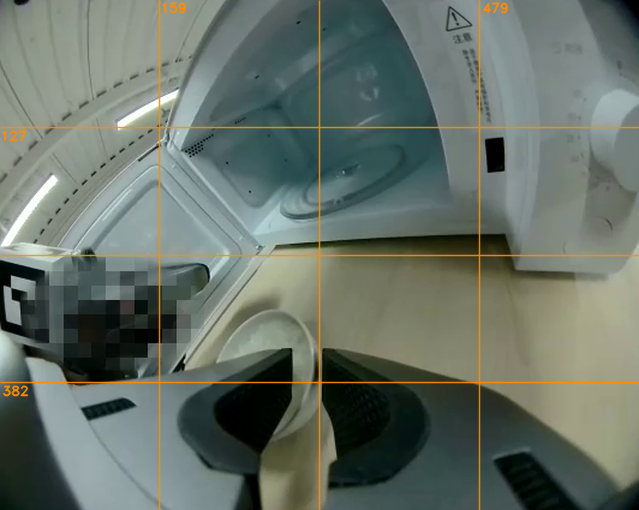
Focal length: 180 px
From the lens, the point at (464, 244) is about 14.6 centimeters away.
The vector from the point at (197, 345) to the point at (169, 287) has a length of 18.8 centimeters.
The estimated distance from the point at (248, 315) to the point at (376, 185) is 24.0 centimeters.
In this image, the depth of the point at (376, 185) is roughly 20.5 centimeters.
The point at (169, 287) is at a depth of 12.4 centimeters.
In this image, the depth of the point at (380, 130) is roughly 31.6 centimeters.
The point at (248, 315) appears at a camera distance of 23.9 centimeters.
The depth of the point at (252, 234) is 30.7 centimeters.
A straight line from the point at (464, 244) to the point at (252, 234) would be 29.9 centimeters long.
